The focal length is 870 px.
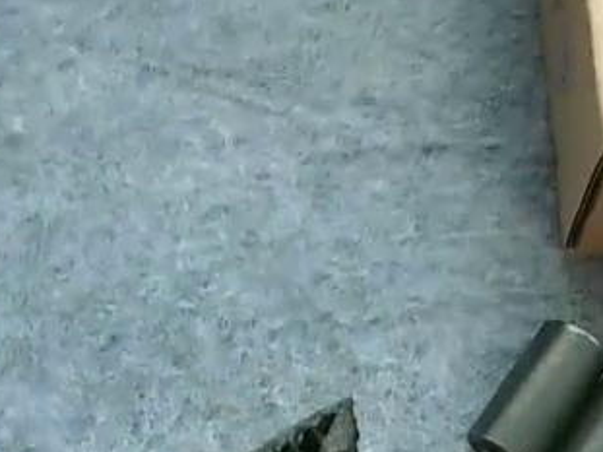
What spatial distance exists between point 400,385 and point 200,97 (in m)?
0.101

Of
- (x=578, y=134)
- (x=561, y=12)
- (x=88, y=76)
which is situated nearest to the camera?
(x=578, y=134)

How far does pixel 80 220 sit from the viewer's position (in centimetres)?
23.8

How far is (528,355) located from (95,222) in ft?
0.384

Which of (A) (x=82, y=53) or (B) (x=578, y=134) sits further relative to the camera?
(A) (x=82, y=53)

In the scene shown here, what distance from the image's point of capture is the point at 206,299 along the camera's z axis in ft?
0.730

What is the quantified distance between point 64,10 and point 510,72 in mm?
131

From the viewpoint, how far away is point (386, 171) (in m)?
0.234

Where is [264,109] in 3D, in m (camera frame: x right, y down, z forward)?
(-0.010, -0.032, 0.248)

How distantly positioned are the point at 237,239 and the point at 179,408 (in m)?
0.046

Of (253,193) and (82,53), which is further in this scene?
(82,53)

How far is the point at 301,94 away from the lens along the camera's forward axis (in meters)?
0.249

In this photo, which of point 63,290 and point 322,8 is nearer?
point 63,290

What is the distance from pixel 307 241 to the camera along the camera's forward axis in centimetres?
22.7

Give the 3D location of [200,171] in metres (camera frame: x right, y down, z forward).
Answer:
(-0.027, -0.014, 0.241)

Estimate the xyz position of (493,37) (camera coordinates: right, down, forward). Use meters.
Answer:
(0.055, -0.054, 0.252)

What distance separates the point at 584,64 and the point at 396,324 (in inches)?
2.96

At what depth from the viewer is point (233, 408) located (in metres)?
0.208

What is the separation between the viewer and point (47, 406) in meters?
0.214

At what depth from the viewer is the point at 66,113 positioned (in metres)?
0.255

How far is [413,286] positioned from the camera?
0.714 ft

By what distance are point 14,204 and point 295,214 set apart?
0.242 ft

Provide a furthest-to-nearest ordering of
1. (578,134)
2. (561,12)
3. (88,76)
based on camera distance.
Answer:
(88,76) → (561,12) → (578,134)
